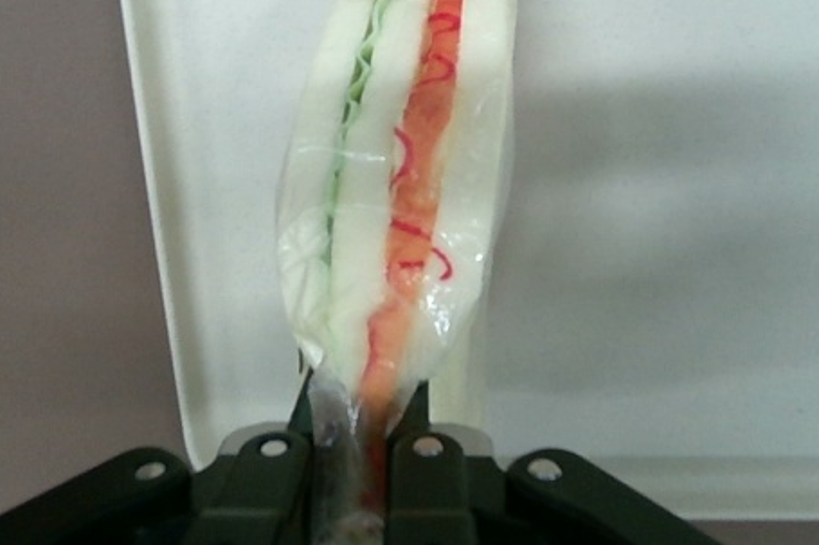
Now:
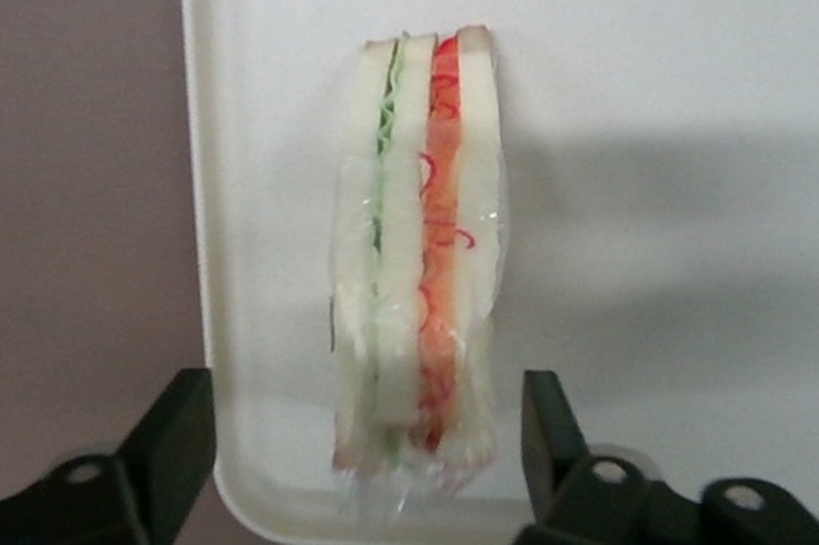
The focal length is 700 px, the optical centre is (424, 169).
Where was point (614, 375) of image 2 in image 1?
[616, 316]
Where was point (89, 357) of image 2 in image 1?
[41, 325]
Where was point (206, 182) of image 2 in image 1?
[153, 126]
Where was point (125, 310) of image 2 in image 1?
[76, 273]
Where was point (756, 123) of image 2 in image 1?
[767, 29]
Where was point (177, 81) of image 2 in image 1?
[113, 13]
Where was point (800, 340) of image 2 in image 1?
[816, 269]
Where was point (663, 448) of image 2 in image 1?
[670, 392]
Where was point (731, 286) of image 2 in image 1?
[741, 214]
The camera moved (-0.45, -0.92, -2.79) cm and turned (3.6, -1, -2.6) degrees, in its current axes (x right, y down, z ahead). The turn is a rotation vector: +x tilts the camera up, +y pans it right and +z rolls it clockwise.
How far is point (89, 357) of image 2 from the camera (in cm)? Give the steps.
In image 1: (41, 325)
Lens distortion: small
Without the rotation = (41, 325) rotated by (-3.6, 1, 2.6) degrees = (43, 353)
Shift in x = 43 − 89 = -46 px
Pixels from centre = 43 − 424 = -381 px
Depth = (focal length × move right − pixels from centre × move ahead) ÷ shift = (700 × (-0.45) − (-381) × (-2.79)) ÷ (-46) = (-315 − 1062.99) ÷ (-46) = -1377.99 ÷ (-46) = 30.0 cm
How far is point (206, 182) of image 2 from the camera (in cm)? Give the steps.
In image 1: (153, 126)
Lens distortion: small
Without the rotation = (153, 126) rotated by (-3.6, 1, 2.6) degrees = (169, 158)
Shift in x = 169 − 206 = -37 px
Pixels from centre = 169 − 424 = -255 px
Depth = (focal length × move right − pixels from centre × move ahead) ÷ shift = (700 × (-0.45) − (-255) × (-2.79)) ÷ (-37) = (-315 − 711.45) ÷ (-37) = -1026.45 ÷ (-37) = 27.7 cm
